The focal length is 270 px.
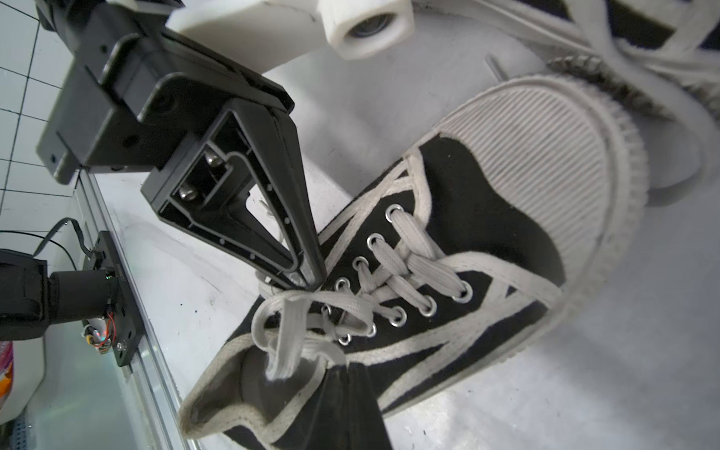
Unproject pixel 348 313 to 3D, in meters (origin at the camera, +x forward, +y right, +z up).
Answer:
(0.128, -0.006, -0.039)

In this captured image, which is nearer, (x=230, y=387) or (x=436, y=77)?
(x=230, y=387)

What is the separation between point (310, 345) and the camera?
12.6 centimetres

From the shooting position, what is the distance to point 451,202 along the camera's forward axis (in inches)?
4.76

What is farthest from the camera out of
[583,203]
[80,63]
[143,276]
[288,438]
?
[143,276]

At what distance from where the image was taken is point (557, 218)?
10.2 centimetres

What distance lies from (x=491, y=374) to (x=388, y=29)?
15.3 cm

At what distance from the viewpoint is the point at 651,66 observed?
3.82 inches

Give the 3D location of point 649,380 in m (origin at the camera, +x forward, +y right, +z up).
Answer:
(0.114, 0.116, -0.058)

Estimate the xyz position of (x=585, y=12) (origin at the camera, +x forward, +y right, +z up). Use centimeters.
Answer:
(9.6, 7.7, 6.8)

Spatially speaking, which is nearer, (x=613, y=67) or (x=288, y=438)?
(x=613, y=67)

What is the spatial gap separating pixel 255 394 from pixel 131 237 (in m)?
0.36

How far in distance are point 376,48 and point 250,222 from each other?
0.283 feet

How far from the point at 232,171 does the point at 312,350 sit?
0.08m

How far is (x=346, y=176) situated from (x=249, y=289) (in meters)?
0.13

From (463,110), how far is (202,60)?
0.11m

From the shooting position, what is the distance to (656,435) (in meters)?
0.11

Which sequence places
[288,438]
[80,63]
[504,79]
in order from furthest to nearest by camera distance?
[504,79]
[288,438]
[80,63]

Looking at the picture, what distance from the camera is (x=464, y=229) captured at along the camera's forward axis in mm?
117

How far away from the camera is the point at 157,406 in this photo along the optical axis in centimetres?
29.8

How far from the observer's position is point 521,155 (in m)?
0.11

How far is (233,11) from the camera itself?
0.304 feet

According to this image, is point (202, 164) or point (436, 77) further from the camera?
point (436, 77)
